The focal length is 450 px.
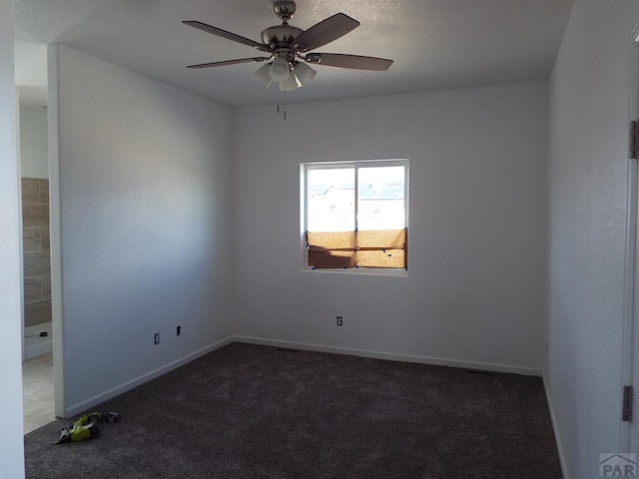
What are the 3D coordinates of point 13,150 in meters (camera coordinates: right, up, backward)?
(-1.08, 0.31, -1.57)

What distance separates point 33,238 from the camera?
4879 mm

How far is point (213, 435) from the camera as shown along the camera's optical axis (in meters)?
3.01

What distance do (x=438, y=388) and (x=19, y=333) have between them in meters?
3.18

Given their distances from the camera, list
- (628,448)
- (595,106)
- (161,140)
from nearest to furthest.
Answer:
1. (628,448)
2. (595,106)
3. (161,140)

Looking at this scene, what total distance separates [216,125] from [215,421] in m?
3.07

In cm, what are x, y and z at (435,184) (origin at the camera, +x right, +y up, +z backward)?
(113, 54, -436)

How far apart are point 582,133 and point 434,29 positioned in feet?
4.01

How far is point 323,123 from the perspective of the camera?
4746mm

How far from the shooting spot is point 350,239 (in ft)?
15.9

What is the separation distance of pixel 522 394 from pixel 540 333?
69cm

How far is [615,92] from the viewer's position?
1.50 meters

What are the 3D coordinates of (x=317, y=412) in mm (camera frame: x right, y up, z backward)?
(-19, -1302, -3357)

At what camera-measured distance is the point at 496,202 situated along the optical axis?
4.17 metres

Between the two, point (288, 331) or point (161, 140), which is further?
point (288, 331)

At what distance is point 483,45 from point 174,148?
9.25 feet

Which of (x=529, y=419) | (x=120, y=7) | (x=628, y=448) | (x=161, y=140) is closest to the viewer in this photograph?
(x=628, y=448)

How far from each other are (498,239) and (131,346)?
344cm

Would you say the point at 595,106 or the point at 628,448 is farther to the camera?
the point at 595,106

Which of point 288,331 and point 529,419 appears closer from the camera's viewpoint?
point 529,419

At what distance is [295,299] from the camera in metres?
4.97

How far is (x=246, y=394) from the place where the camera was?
12.1ft

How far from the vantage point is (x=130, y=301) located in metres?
3.81
